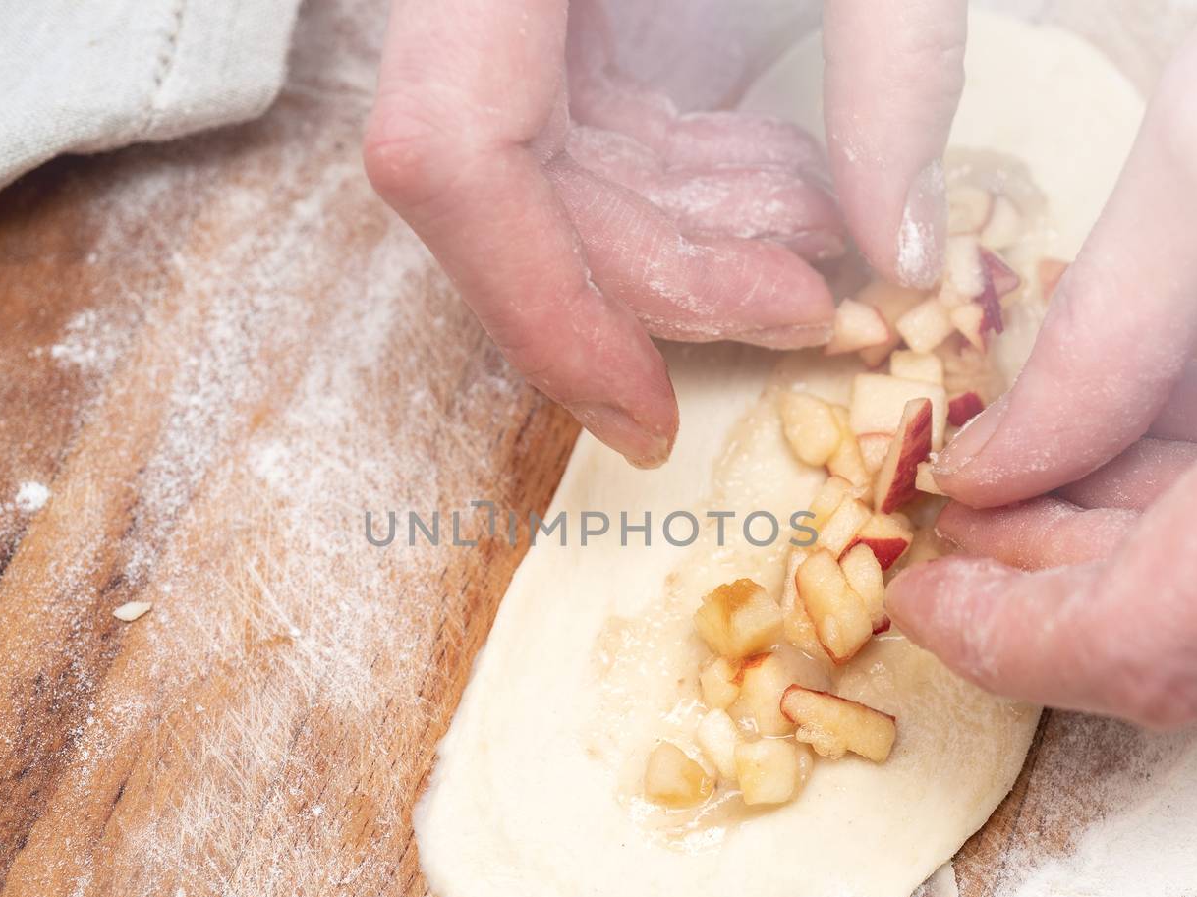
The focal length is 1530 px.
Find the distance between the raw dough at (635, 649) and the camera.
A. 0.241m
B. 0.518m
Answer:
A
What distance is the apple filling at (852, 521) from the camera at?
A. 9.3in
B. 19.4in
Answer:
A
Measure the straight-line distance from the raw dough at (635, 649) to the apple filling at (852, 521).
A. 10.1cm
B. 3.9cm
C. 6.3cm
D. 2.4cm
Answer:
B
